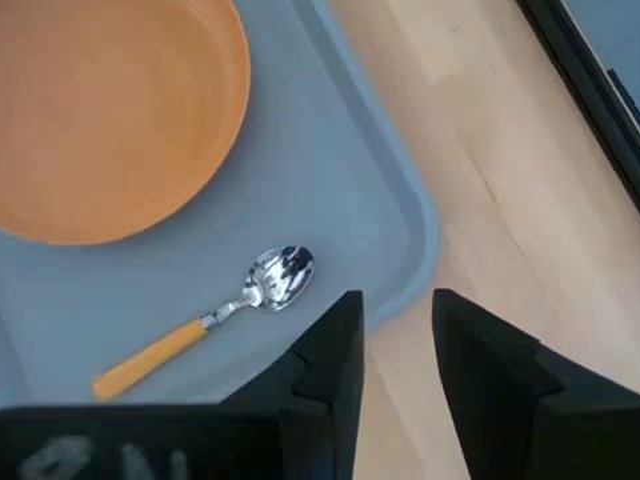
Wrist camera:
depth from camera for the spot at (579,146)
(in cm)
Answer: About 33.0 centimetres.
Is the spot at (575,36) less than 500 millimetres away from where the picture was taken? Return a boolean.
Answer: True
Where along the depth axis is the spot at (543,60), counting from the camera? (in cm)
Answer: About 34.2 centimetres.
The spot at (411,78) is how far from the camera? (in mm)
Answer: About 351 millimetres.
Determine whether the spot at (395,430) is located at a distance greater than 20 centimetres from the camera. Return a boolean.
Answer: True
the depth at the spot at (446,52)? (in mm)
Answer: About 351 millimetres.
